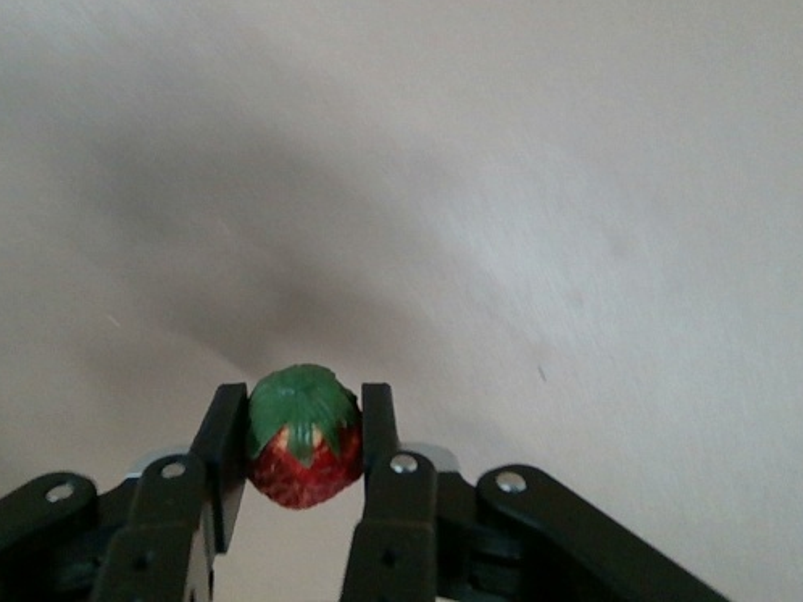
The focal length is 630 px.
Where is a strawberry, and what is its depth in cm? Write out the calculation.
Pixel: (305, 417)
Opposite edges: (305, 365), (305, 507)
Span in pixels = 507 - 365 = 142 px
Real span: about 3.1 cm
Depth = focal length * real span / span in pixels = 630 * 3.1 / 142 = 13.8 cm
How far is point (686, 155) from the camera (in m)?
0.210
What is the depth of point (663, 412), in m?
0.211
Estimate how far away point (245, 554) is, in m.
0.220
